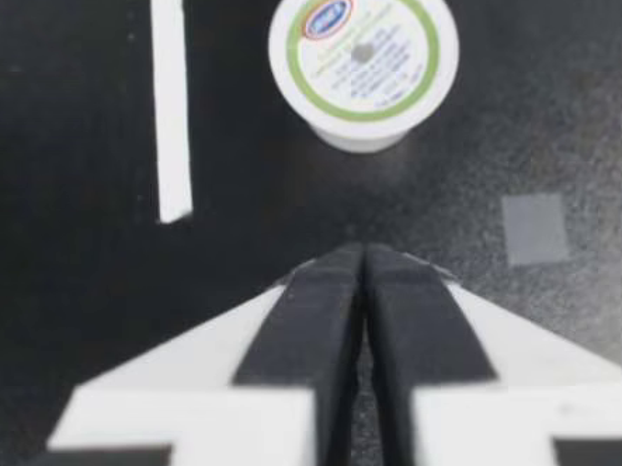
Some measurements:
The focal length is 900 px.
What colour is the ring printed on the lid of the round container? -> The ring on the lid is green.
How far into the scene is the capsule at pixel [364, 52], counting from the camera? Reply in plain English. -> The camera is 23.7 cm from the capsule at pixel [364, 52].
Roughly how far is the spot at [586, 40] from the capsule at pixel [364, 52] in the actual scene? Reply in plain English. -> It's about 7.5 cm.
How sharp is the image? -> Rather blurry and low-resolution
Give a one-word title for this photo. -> Gripper
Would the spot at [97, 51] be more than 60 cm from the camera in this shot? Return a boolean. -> False
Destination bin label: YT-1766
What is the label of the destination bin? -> It is YT-1766
